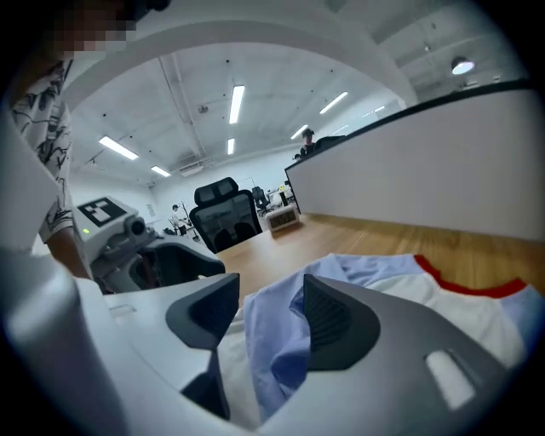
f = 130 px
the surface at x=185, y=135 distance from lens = 337.7 centimetres
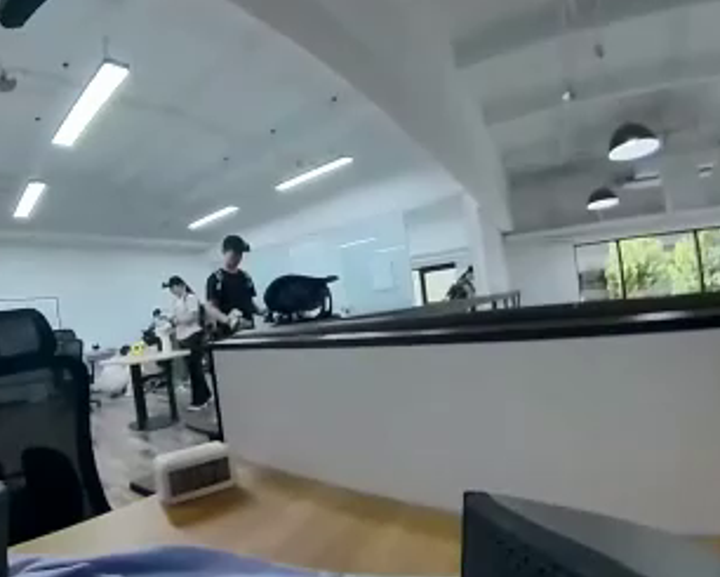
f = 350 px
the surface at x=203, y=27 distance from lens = 266.7 centimetres
